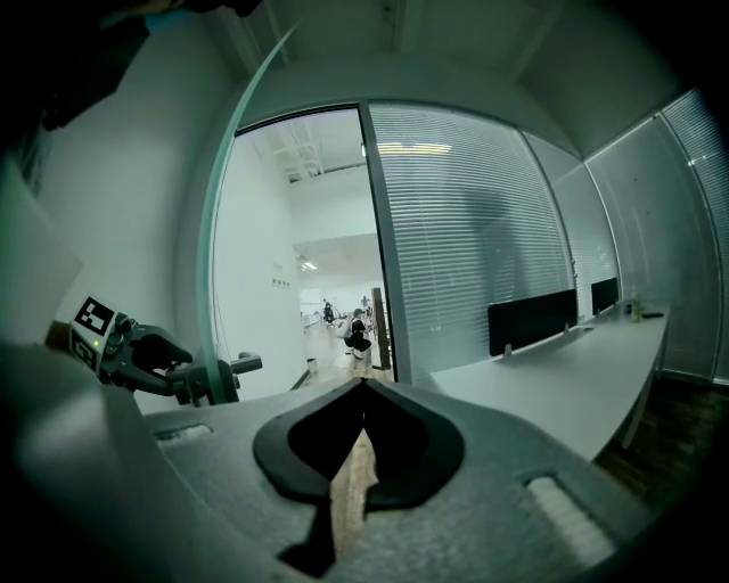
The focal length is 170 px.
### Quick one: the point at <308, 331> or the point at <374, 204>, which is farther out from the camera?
The point at <308, 331>

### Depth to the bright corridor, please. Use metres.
Approx. 3.03 m

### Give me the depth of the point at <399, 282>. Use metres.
Approx. 0.69 m

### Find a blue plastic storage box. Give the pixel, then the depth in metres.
I don't see the blue plastic storage box anywhere in the frame.

